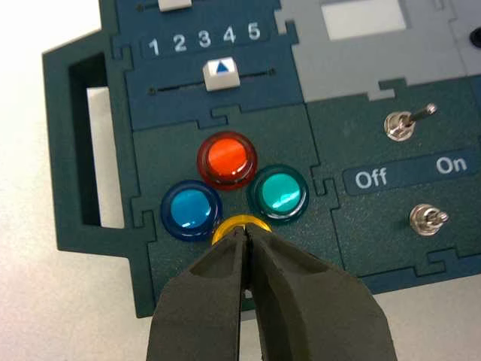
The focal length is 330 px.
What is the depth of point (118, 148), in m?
0.18
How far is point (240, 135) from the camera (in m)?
0.18
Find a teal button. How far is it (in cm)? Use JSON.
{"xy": [278, 192], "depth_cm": 16.7}
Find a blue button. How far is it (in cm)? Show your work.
Position in the image: (189, 208)
Edge pixels: (173, 237), (206, 185)
Size in the image = √((206 - 173)² + (237 - 185)²) = 62 px
Real size ≈ 3.2 cm
Distance from the camera = focal length × real size / size in the image = 330 × 3.2 / 62 = 17.0 cm
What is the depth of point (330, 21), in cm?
19.6
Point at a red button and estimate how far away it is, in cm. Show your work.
Position in the image: (227, 158)
Edge pixels: (197, 161), (257, 161)
Size in the image = 257 - 197 = 60 px
Real size ≈ 3.2 cm
Distance from the camera = focal length × real size / size in the image = 330 × 3.2 / 60 = 17.6 cm
